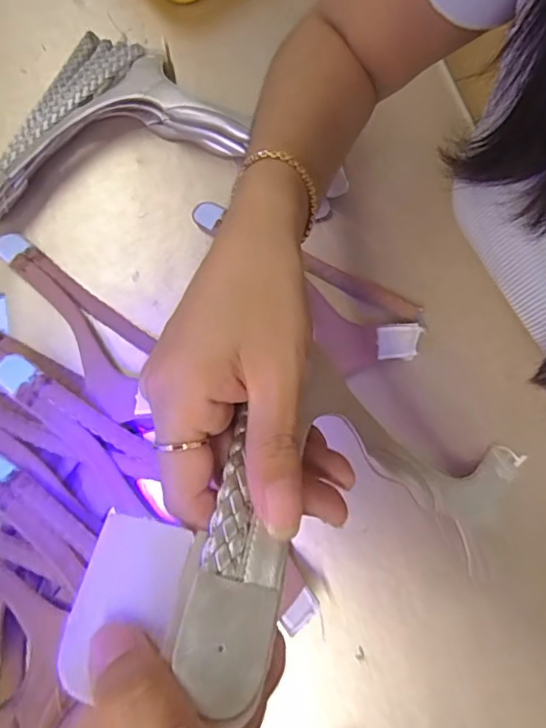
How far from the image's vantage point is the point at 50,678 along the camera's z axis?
0.39 m

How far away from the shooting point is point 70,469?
417 millimetres

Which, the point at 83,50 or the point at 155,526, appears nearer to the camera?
the point at 155,526

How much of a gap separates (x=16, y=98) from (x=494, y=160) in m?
0.43

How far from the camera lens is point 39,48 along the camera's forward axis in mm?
472

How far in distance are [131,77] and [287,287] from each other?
357 mm

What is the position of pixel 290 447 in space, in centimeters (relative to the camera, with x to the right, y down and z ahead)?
(0.6, 2.7, 19.8)

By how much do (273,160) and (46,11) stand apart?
40.7cm

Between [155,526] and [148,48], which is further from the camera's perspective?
[148,48]

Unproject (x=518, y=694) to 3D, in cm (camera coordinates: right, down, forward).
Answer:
(15.8, 20.5, 39.0)

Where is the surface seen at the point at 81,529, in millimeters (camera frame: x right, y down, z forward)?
(-131, 107, 399)

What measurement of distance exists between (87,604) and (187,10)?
0.51m

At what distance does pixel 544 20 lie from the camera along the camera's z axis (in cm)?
20.4

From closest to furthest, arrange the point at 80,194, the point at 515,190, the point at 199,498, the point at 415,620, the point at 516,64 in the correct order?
1. the point at 199,498
2. the point at 516,64
3. the point at 515,190
4. the point at 415,620
5. the point at 80,194

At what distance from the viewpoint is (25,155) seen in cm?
42.9

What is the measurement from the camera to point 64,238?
1.476ft

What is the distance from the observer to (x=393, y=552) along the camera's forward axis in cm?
40.7

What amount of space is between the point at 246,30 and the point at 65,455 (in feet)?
1.37

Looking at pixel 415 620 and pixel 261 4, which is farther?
pixel 261 4

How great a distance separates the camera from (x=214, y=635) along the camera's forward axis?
0.586 feet

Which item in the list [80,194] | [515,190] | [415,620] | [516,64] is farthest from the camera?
[80,194]

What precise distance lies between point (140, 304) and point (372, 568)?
0.26m

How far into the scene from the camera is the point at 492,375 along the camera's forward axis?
418 millimetres
